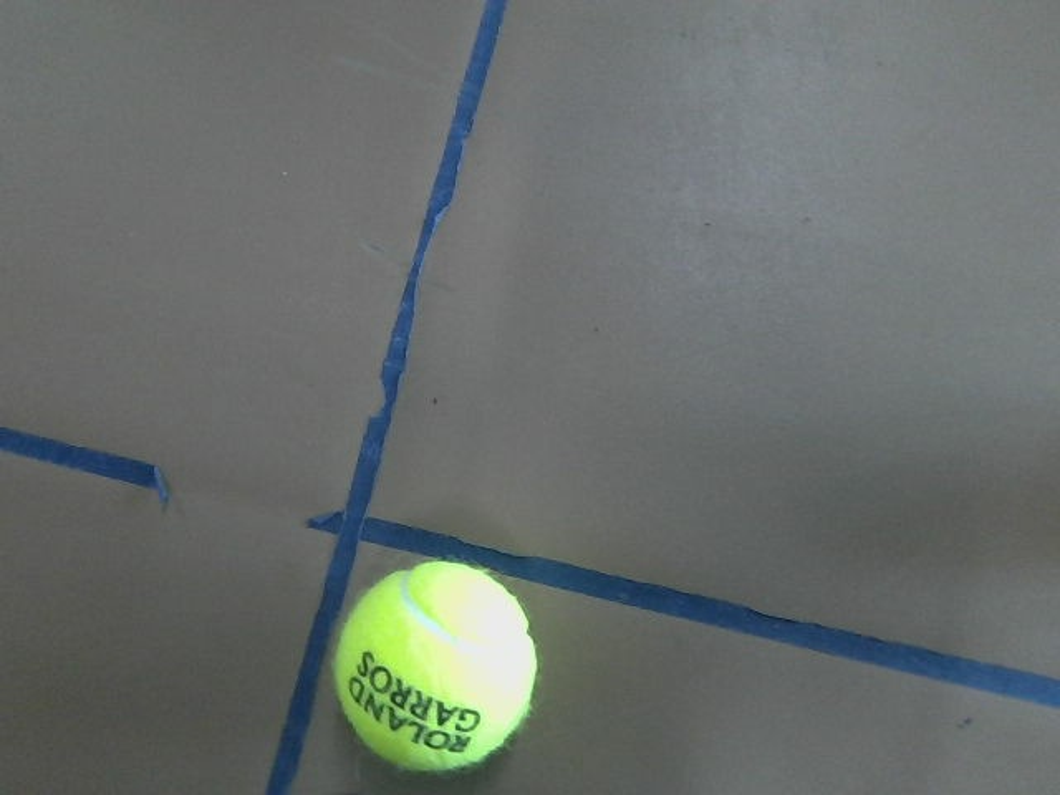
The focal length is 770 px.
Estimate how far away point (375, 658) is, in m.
0.247
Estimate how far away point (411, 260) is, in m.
0.339
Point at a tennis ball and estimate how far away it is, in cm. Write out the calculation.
Location: (436, 661)
Edge pixels: (339, 694), (530, 641)
Size in the image = √((530 - 339)² + (694 - 641)²) = 198 px
True size ≈ 6.6 cm
Depth = focal length × true size / size in the image = 770 × 6.6 / 198 = 25.7 cm
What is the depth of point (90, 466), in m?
0.335
